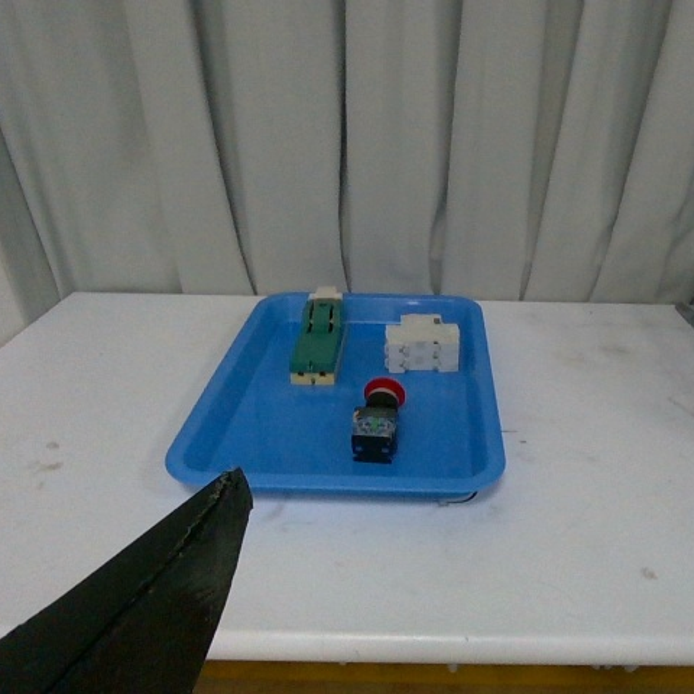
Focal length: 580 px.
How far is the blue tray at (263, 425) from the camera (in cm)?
51.8
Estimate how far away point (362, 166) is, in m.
0.637
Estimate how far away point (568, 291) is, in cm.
74.1
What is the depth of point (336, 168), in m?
0.640
